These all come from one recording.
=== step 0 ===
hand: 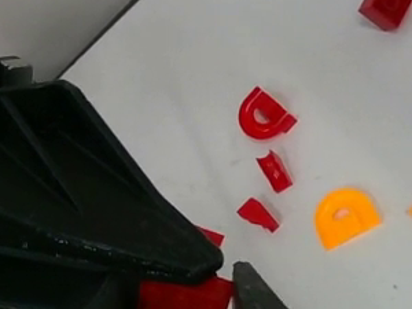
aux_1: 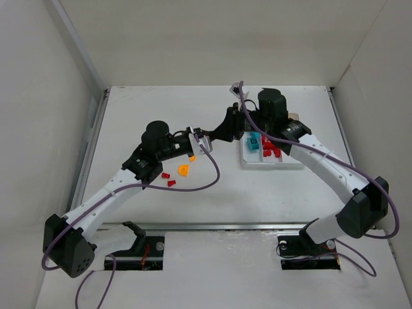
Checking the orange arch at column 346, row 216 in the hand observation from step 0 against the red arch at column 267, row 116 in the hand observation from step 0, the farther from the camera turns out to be the red arch.
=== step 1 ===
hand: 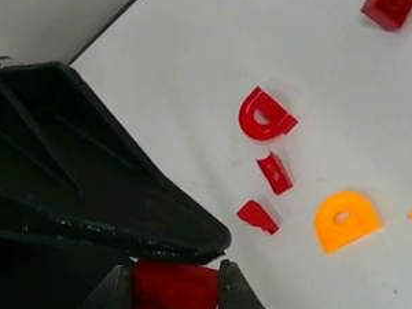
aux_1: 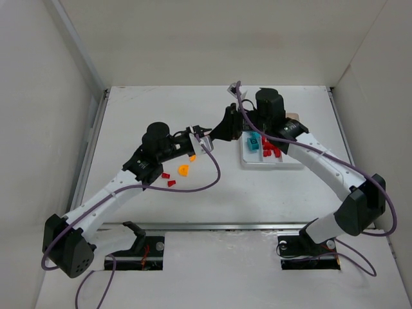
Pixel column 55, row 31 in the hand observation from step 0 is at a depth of 0.757m.
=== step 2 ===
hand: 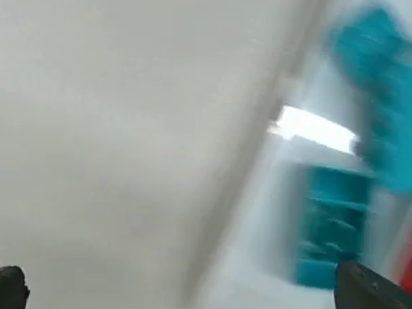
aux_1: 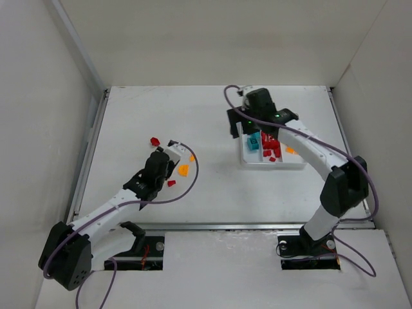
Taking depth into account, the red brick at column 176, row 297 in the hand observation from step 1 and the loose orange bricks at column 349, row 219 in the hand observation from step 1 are 0.304m apart.
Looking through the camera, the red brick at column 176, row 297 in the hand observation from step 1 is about 0.138m away.
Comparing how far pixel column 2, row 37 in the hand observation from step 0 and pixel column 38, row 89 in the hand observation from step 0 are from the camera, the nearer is pixel column 38, row 89 in the hand observation from step 0.
